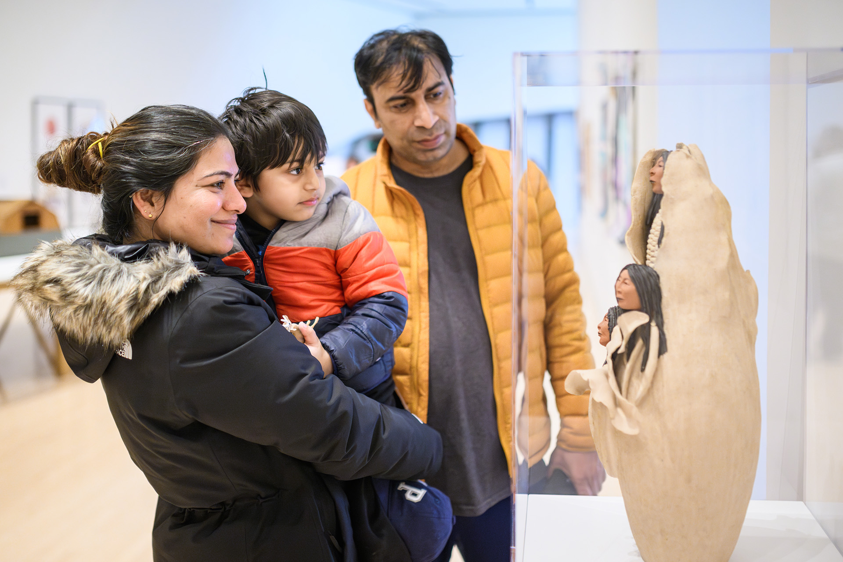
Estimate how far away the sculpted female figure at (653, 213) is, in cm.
84.3
